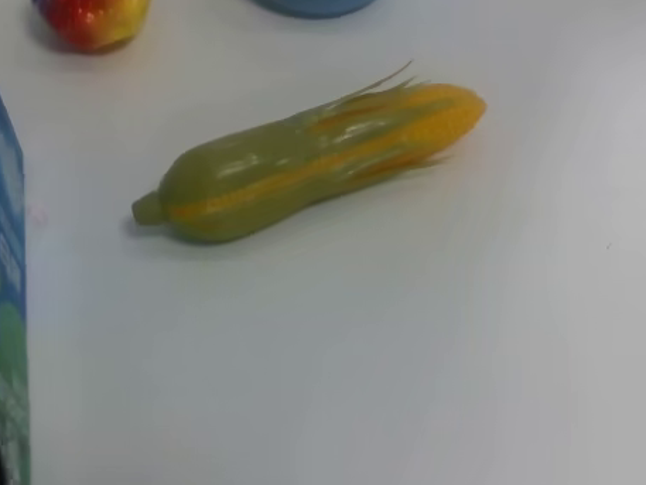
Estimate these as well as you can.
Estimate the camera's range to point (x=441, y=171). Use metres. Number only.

0.486

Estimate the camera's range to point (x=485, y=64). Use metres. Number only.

0.539

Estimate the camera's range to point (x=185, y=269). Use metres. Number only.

0.442

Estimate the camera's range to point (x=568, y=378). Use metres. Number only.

0.407

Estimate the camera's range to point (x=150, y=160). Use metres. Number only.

0.482

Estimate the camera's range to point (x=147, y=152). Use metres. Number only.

0.486

